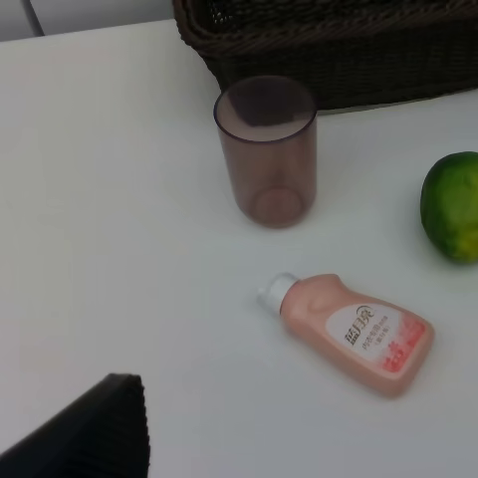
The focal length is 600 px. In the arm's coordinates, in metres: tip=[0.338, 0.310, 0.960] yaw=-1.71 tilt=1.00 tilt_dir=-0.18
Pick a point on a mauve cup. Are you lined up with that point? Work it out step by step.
Mauve cup: pixel (266, 114)
Where the gripper would land, going straight down: below the image
Offset right in the image ≈ -0.032 m
Offset up in the image ≈ 0.276 m
Image right, in the arm's axes = (cos(yaw), sin(yaw)) = (cos(-1.71), sin(-1.71)) = (-0.139, -0.990)
Image up, in the arm's axes = (-sin(yaw), cos(yaw)) = (0.990, -0.139)
Move = offset right × image right + offset up × image up = -0.032 × (-0.139, -0.990) + 0.276 × (0.990, -0.139) = (0.278, -0.007) m
Goal = tip + move = (0.338, 0.310) + (0.278, -0.007) = (0.616, 0.303) m
Distance to move = √(0.278² + (-0.007)²) = 0.278 m
Lined up (within 0.02 m)? 0.278 ≥ 0.02, so no
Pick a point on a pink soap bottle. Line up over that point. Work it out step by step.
Pink soap bottle: pixel (370, 338)
Where the gripper would land, going straight down: below the image
Offset right in the image ≈ 0.040 m
Offset up in the image ≈ 0.117 m
Image right, in the arm's axes = (cos(yaw), sin(yaw)) = (cos(-1.71), sin(-1.71)) = (-0.139, -0.990)
Image up, in the arm's axes = (-sin(yaw), cos(yaw)) = (0.990, -0.139)
Move = offset right × image right + offset up × image up = 0.040 × (-0.139, -0.990) + 0.117 × (0.990, -0.139) = (0.110, -0.056) m
Goal = tip + move = (0.338, 0.310) + (0.110, -0.056) = (0.448, 0.254) m
Distance to move = √(0.110² + (-0.056)²) = 0.123 m
Lined up before moving (within 0.02 m)? 0.123 ≥ 0.02, so no
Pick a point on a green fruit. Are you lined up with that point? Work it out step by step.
Green fruit: pixel (465, 196)
Where the gripper would land, going straight down: below the image
Offset right in the image ≈ 0.106 m
Offset up in the image ≈ 0.211 m
Image right, in the arm's axes = (cos(yaw), sin(yaw)) = (cos(-1.71), sin(-1.71)) = (-0.139, -0.990)
Image up, in the arm's axes = (-sin(yaw), cos(yaw)) = (0.990, -0.139)
Move = offset right × image right + offset up × image up = 0.106 × (-0.139, -0.990) + 0.211 × (0.990, -0.139) = (0.194, -0.134) m
Goal = tip + move = (0.338, 0.310) + (0.194, -0.134) = (0.532, 0.176) m
Distance to move = √(0.194² + (-0.134)²) = 0.236 m
Lined up (within 0.02 m)? 0.236 ≥ 0.02, so no
